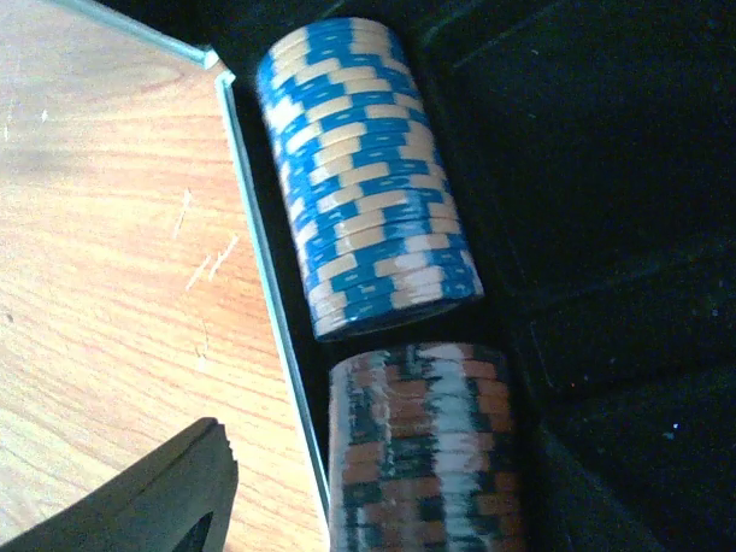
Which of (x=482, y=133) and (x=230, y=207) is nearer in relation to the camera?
(x=482, y=133)

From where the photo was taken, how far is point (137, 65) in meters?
0.209

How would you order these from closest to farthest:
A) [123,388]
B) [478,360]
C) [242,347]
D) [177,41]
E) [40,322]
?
[478,360] < [177,41] < [242,347] < [123,388] < [40,322]

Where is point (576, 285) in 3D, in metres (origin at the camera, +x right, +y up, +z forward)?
(0.047, -0.002, 0.106)

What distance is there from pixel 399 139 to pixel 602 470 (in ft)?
0.230

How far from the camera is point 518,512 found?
8.4 cm

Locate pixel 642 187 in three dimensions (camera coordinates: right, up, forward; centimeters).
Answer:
(6.0, 1.9, 10.2)

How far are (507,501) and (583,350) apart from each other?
3.9 centimetres

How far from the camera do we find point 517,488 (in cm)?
8.6

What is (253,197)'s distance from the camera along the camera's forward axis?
0.124m

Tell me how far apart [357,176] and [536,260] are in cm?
4.8

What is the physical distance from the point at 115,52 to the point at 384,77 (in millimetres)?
178

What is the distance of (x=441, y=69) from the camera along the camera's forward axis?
4.71 inches

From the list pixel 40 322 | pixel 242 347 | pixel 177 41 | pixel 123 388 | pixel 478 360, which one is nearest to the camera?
pixel 478 360

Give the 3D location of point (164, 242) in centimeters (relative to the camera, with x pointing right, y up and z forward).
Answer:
(-8.2, 1.3, 19.0)

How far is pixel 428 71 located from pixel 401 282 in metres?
0.058

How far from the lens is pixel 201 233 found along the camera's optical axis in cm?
18.0

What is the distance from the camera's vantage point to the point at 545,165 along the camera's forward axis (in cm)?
11.2

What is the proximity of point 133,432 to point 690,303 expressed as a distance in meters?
0.196

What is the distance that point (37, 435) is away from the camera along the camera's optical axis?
0.742 ft

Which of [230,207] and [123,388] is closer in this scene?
[230,207]

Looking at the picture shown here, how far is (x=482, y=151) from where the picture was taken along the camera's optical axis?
119 millimetres
